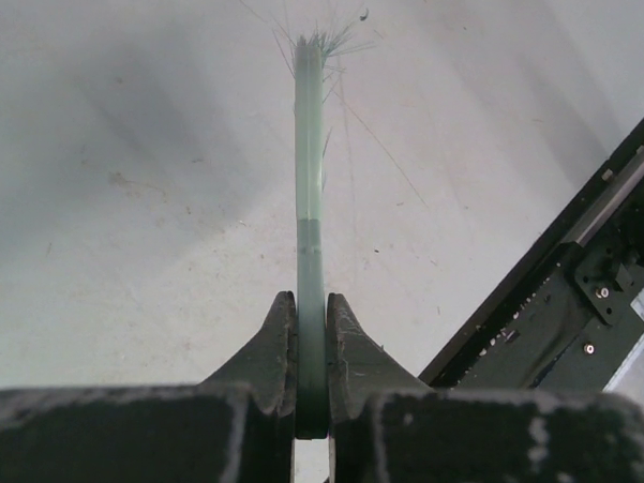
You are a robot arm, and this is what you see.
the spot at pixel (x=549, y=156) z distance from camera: 0.43 metres
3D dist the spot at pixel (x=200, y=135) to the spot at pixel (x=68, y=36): 0.11 metres
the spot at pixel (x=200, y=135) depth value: 0.34 metres
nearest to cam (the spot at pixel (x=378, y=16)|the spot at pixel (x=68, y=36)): the spot at pixel (x=68, y=36)
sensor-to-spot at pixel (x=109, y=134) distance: 0.32 metres
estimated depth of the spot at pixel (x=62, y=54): 0.32 metres
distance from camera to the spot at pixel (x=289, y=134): 0.36 metres
